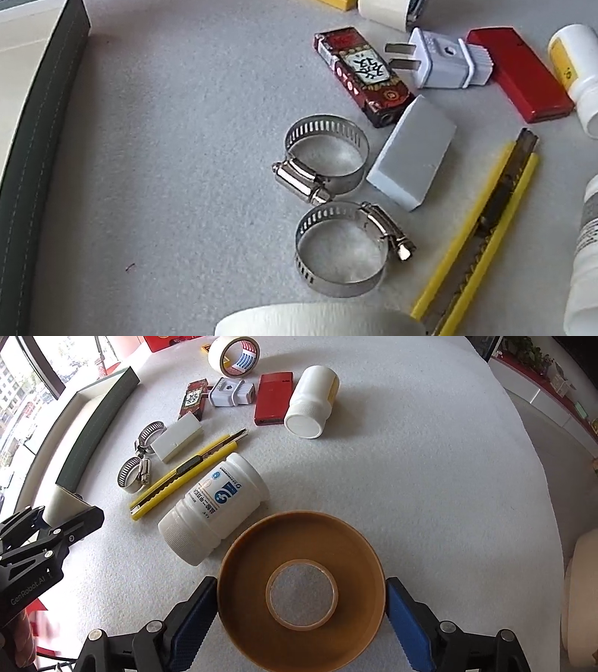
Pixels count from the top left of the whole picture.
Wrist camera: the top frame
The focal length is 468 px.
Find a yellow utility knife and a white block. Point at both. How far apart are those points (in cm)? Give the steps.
Yellow utility knife: at (483, 232), depth ~ 17.8 cm
White block: at (411, 152), depth ~ 18.7 cm
Difference across the image ~ 4.3 cm
Depth difference = 18.7 - 17.8 = 0.9 cm
Total distance = sqrt(difference across the image**2 + depth difference**2) = sqrt(4.3**2 + 0.9**2) = 4.4 cm
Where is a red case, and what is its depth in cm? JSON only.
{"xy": [521, 73], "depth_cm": 22.6}
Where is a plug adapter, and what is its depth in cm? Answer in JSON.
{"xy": [441, 58], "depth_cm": 21.5}
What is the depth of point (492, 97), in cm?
22.9
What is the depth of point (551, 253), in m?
0.182
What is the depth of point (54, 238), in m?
0.170
